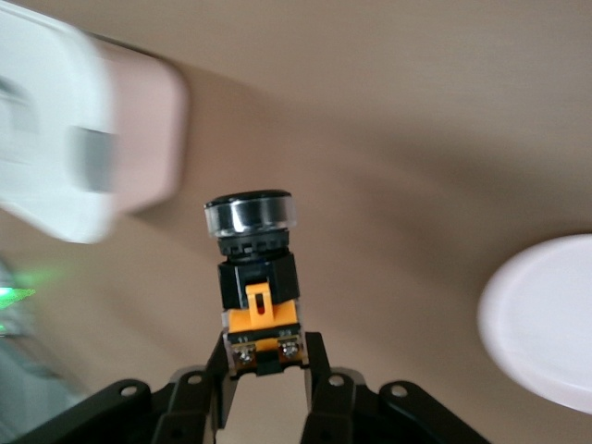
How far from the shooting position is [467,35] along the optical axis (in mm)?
314

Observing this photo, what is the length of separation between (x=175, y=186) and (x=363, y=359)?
351 millimetres

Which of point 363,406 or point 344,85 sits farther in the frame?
point 344,85

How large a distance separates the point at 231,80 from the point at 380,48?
17.8 cm

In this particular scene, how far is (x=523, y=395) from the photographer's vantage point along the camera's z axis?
1.270 feet

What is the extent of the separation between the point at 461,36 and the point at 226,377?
33.8 cm

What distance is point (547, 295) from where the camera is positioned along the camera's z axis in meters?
0.341

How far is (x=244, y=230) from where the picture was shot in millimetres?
128

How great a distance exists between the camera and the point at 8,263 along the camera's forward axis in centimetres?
79.1

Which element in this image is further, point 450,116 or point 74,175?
point 74,175

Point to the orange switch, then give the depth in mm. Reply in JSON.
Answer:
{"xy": [257, 288], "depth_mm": 127}

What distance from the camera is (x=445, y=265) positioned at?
1.253 feet

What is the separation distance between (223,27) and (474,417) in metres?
0.543

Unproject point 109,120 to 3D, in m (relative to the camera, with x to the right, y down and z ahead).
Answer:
(-0.195, -0.106, 0.367)

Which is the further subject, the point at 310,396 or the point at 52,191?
the point at 52,191

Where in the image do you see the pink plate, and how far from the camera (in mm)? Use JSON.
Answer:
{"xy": [546, 324], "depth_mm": 350}

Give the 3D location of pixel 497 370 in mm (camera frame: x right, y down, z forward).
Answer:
(220, 162, 392)

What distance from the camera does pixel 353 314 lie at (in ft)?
1.471

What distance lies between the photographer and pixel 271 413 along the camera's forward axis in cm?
56.9
